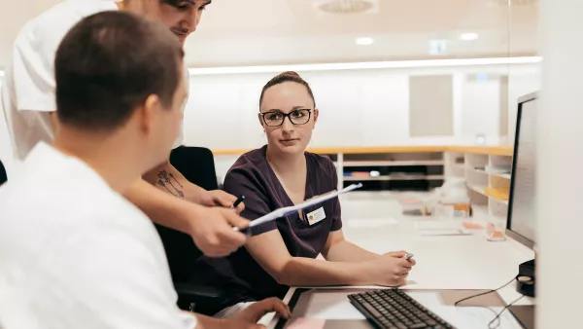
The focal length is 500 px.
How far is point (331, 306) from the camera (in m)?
1.13
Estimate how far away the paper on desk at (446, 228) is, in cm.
253.7
